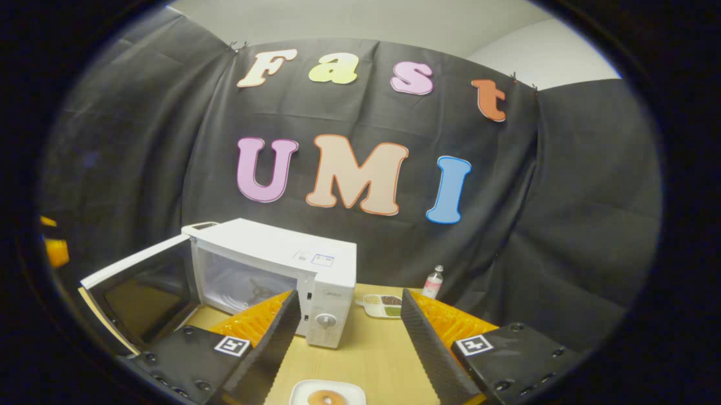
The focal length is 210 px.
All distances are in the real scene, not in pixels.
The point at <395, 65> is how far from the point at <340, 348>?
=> 122.0cm
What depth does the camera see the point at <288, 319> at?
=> 10.7cm
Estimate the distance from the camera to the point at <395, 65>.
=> 75.7cm
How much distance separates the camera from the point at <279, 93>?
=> 76.4cm
